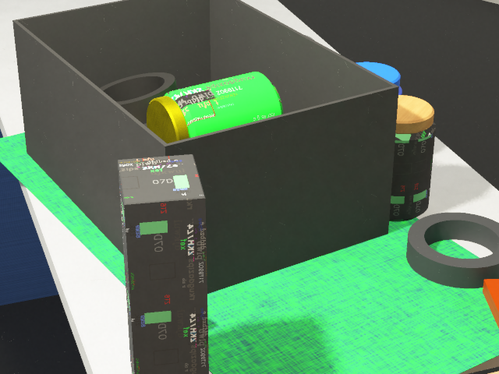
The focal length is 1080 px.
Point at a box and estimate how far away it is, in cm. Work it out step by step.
Location: (164, 264)
Edges: (125, 268), (206, 263)
Span in pixels = √((206 - 125)² + (268 - 263)²) = 81 px
Actual span ≈ 6.2 cm
Distance = focal length · actual span / span in pixels = 1080 · 6.2 / 81 = 82.7 cm
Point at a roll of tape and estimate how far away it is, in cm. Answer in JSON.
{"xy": [451, 266], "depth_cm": 105.2}
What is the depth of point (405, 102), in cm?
115.8
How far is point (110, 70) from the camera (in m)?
1.328
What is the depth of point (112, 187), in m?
1.091
